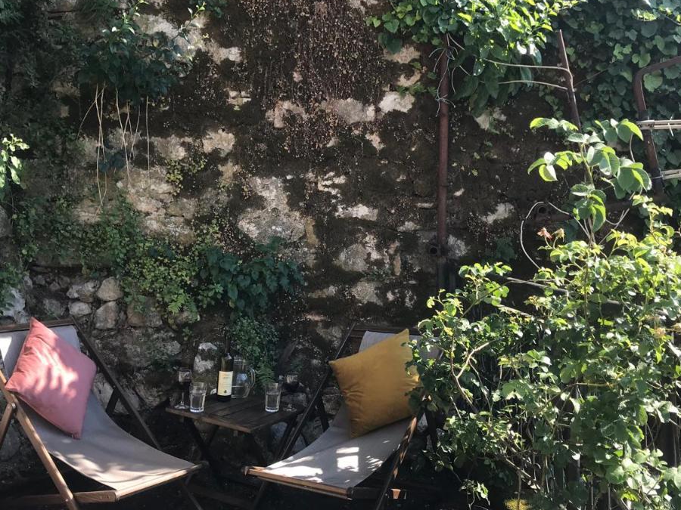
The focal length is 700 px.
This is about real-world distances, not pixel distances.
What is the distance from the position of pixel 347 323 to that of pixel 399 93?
1309 mm

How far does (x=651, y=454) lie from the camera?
1.97m

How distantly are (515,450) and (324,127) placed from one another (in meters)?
2.06

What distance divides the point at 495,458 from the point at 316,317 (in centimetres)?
128

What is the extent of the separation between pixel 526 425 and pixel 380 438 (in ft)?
2.38

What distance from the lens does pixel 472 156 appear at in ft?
12.8

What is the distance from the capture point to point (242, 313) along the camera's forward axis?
149 inches

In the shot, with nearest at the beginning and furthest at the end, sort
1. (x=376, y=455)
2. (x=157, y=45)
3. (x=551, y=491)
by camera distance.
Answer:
(x=551, y=491), (x=376, y=455), (x=157, y=45)

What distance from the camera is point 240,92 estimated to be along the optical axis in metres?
3.85

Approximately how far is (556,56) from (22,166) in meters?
2.91

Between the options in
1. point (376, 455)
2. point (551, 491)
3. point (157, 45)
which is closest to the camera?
point (551, 491)

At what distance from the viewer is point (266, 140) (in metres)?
3.87

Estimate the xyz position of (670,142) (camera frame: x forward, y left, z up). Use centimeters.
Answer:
(386, -177, 61)

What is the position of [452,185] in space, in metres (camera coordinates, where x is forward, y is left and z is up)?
(3.90, -0.61, 0.38)

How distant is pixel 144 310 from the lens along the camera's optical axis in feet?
12.4

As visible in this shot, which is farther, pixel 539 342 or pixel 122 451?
pixel 122 451

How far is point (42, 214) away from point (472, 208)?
7.70 feet

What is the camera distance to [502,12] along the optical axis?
12.0 ft

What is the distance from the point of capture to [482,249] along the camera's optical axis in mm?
3885

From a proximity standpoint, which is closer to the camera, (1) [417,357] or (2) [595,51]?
(1) [417,357]

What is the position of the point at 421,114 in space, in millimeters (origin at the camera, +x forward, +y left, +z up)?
(3895, -444, 779)

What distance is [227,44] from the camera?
151 inches

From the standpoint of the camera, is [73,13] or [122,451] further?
[73,13]
